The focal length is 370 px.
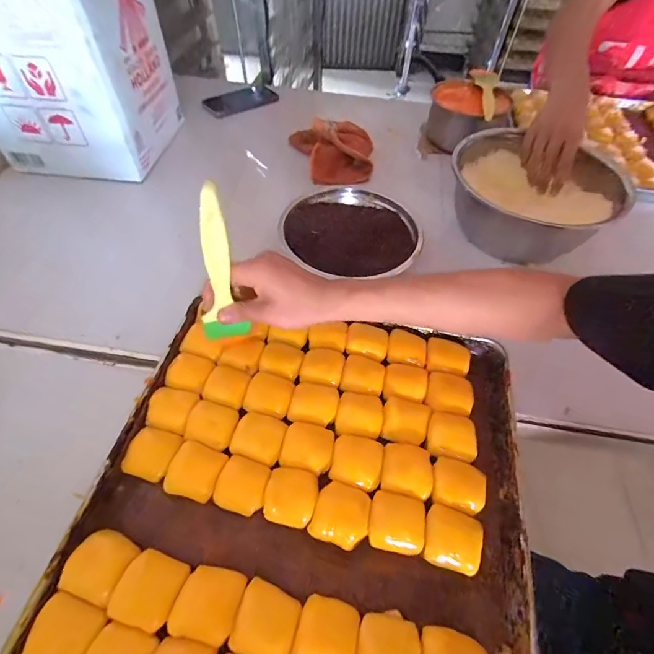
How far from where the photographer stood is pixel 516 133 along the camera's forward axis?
602mm

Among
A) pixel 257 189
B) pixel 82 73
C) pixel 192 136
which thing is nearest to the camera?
pixel 82 73

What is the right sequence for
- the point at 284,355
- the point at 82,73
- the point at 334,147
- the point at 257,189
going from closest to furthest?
the point at 284,355, the point at 82,73, the point at 334,147, the point at 257,189

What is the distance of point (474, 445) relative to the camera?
0.38m

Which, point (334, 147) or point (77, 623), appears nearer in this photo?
point (77, 623)

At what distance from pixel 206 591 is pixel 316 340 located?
0.27 metres

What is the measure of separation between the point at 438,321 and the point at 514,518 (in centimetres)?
19.7

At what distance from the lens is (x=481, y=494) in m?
0.35

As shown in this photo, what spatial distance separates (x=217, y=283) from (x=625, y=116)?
3.330ft

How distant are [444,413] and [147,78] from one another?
716 millimetres

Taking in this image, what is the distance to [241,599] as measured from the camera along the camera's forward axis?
0.31 meters

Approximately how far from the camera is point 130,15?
57.1cm

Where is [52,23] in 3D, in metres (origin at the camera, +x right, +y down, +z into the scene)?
(-0.361, -0.399, 0.485)

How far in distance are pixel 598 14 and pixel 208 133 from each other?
3.105 ft

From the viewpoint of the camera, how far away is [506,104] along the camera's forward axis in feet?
2.39

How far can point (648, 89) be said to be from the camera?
903 mm

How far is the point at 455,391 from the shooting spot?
416mm

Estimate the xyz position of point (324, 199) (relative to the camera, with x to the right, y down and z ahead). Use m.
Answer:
(-0.004, -0.214, 0.620)

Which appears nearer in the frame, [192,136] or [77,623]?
[77,623]

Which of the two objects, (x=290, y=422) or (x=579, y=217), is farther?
(x=579, y=217)

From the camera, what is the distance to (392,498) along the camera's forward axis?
354 mm

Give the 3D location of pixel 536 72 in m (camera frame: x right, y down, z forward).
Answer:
(0.582, -0.705, 1.023)

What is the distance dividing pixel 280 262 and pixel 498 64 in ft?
8.28
